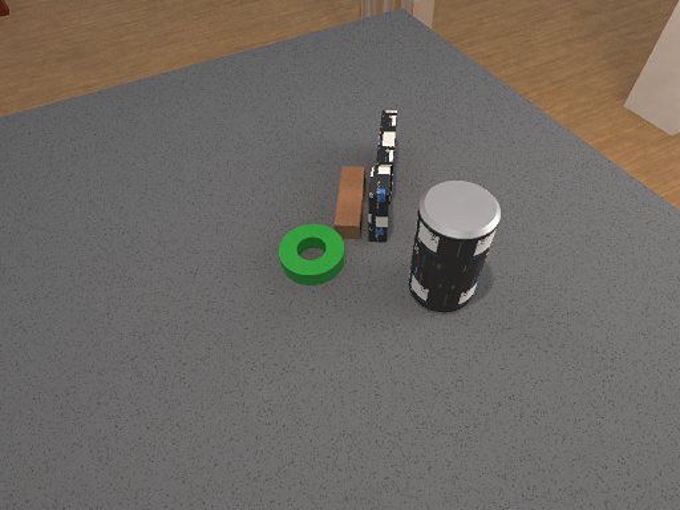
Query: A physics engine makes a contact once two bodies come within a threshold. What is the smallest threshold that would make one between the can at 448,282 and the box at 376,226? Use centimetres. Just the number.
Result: 4.7
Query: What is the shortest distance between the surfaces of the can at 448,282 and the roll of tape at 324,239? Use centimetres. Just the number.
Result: 7.2
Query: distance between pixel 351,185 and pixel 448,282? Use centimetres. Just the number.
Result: 18.9
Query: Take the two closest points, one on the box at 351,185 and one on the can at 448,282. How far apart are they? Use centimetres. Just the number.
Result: 7.3
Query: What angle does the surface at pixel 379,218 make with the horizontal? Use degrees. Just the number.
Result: 90
